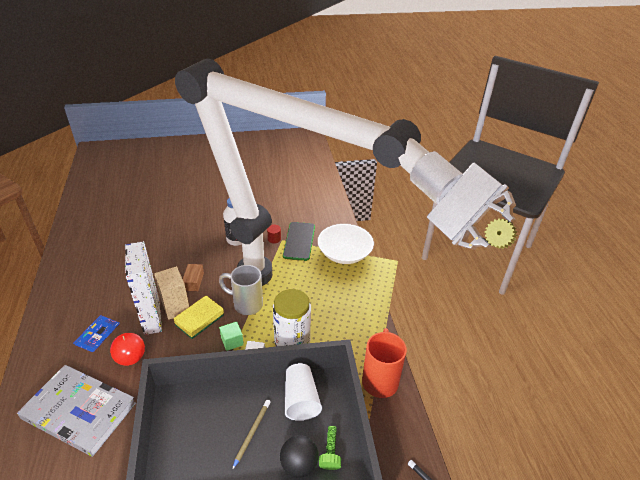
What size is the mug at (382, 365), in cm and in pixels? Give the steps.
Physical span: about 12.5 cm
Endpoints: (377, 396), (389, 333)
Span in the image = sqrt((389 - 377)^2 + (396 - 333)^2) = 64 px
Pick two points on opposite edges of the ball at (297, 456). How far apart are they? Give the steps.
Physical span: about 6.4 cm
Endpoints: (280, 456), (318, 456)
Span in the image = 318 - 280 = 38 px
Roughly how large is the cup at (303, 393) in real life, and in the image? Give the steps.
Physical span: about 10.1 cm
Endpoints: (303, 364), (303, 419)
Span in the image = 419 - 364 = 55 px
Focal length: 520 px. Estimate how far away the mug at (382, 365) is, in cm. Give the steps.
Distance = focal length * physical span / span in the image = 520 * 12.5 / 64 = 101.6 cm
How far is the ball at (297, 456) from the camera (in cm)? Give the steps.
Distance = focal length * physical span / span in the image = 520 * 6.4 / 38 = 87.6 cm
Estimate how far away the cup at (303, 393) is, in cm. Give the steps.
Distance = focal length * physical span / span in the image = 520 * 10.1 / 55 = 95.5 cm
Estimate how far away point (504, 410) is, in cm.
186.8
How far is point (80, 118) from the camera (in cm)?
165.1
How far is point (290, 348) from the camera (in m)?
1.009
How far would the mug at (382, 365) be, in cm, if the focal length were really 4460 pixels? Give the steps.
Distance = focal length * physical span / span in the image = 4460 * 12.5 / 64 = 871.1 cm
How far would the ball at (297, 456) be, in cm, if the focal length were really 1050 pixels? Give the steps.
Distance = focal length * physical span / span in the image = 1050 * 6.4 / 38 = 176.8 cm
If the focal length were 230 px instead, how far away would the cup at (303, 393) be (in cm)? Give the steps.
Distance = focal length * physical span / span in the image = 230 * 10.1 / 55 = 42.2 cm
